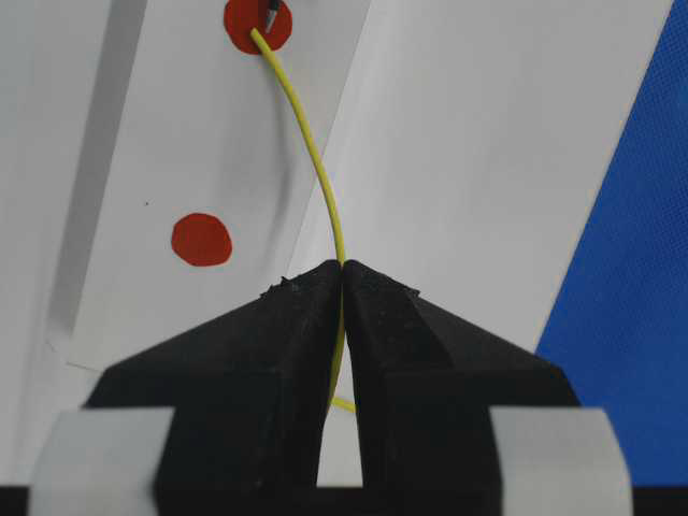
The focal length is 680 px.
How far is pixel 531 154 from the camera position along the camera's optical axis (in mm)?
207

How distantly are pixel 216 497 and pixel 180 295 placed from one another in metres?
0.135

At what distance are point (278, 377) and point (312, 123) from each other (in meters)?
0.118

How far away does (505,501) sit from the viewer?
63mm

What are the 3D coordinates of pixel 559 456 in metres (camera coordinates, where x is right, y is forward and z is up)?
(0.022, 0.065, -0.019)

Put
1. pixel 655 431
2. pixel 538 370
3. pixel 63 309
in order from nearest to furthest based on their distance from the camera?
pixel 538 370 < pixel 63 309 < pixel 655 431

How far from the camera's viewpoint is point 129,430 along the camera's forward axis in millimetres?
68

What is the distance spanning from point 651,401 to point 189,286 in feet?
0.547

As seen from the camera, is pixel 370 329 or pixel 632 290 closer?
pixel 370 329

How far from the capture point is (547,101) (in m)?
0.202

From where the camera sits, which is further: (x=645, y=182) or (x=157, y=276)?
(x=645, y=182)

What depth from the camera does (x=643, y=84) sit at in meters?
0.208

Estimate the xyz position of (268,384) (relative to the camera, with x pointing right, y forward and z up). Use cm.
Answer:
(-0.7, 7.3, -1.4)

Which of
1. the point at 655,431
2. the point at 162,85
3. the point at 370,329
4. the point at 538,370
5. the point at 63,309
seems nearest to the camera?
the point at 538,370

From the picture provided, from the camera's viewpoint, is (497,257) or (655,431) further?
(655,431)

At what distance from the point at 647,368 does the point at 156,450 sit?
0.215 metres

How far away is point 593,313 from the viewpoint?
23.0 cm

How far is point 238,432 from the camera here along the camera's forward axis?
0.220 feet

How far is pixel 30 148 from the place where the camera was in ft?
0.638

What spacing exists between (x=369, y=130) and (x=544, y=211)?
0.199 ft

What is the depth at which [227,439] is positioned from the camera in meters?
0.066

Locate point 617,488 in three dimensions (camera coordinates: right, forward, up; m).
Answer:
(0.027, 0.063, -0.022)
